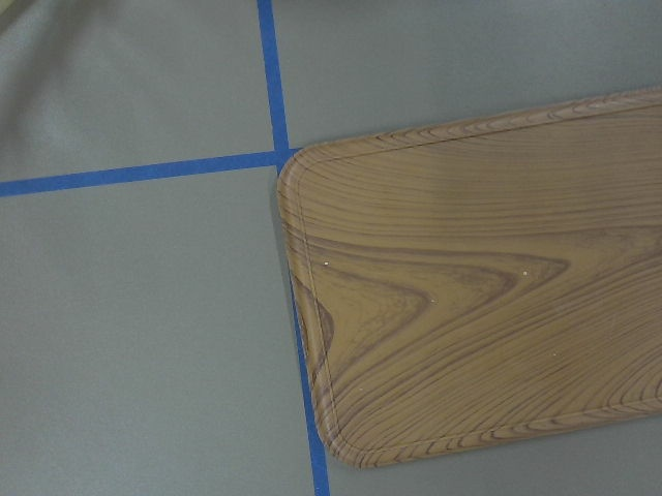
Q: I'd like the distance from the camera to the spot at x=183, y=415.
A: 324 millimetres.
Q: I'd like the distance from the camera to the spot at x=292, y=56.
A: 332 millimetres.
Q: I'd like the distance from the camera to the spot at x=614, y=138.
A: 322 millimetres.
Q: I'd like the distance from the camera to the spot at x=386, y=157.
A: 319 millimetres.
